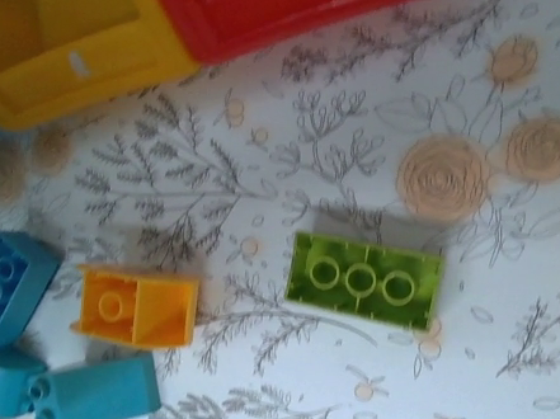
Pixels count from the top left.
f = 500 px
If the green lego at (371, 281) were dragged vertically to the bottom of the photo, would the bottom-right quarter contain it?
yes
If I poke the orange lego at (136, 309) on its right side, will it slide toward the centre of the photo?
no
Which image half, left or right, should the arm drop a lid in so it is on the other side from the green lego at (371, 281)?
left
